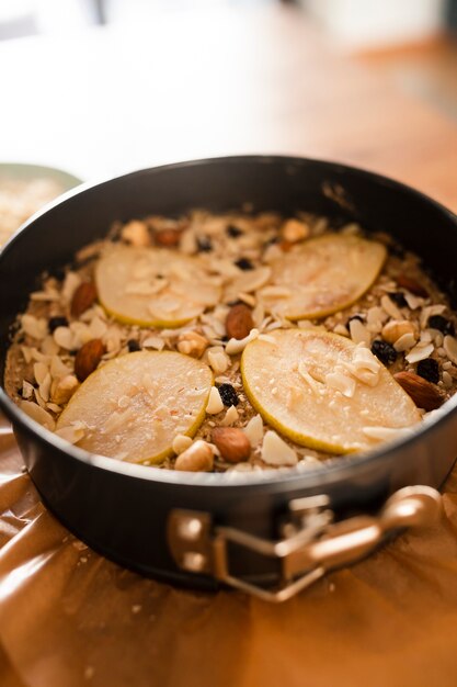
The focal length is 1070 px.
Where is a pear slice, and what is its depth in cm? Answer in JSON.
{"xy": [324, 390], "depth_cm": 42.2}
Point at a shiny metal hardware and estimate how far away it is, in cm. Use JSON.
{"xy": [297, 539], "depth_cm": 33.8}
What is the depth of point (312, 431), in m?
0.405
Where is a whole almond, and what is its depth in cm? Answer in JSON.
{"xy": [420, 390], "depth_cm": 42.2}
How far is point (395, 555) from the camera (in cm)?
39.7
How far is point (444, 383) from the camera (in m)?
0.434
